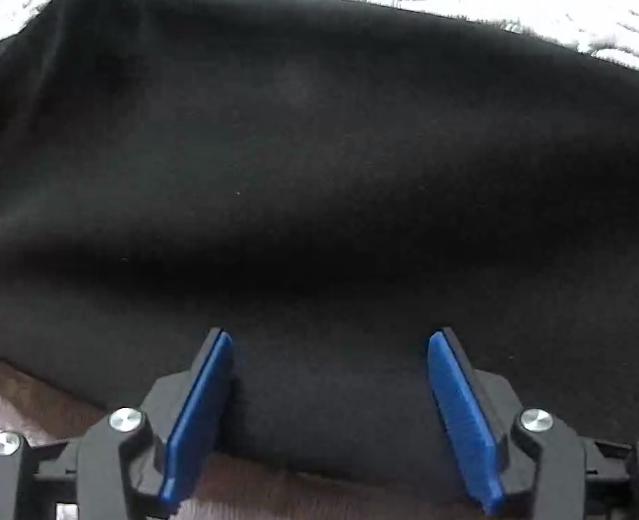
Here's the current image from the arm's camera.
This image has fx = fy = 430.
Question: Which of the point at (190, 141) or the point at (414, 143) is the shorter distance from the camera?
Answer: The point at (414, 143).

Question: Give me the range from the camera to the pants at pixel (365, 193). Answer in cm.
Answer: Approx. 13.4 cm.

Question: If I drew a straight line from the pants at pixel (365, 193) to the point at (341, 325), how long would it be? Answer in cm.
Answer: Approx. 4.2 cm.

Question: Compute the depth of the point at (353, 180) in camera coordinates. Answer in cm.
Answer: Approx. 13.5 cm.

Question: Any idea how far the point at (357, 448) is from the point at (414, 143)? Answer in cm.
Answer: Approx. 9.7 cm.

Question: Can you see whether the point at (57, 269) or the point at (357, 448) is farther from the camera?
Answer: The point at (57, 269).

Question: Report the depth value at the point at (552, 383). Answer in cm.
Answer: Approx. 11.2 cm.

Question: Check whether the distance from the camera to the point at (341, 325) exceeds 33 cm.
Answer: No.

